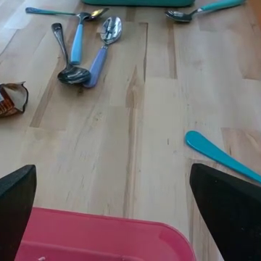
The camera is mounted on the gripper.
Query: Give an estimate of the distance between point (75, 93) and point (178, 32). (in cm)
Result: 22.1 centimeters.
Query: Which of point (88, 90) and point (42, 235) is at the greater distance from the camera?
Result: Point (88, 90).
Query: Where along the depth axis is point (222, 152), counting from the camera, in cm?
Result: 26.1 centimeters.
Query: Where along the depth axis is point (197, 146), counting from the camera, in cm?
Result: 26.3 centimeters.
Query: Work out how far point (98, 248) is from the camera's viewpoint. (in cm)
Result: 18.7 centimeters.
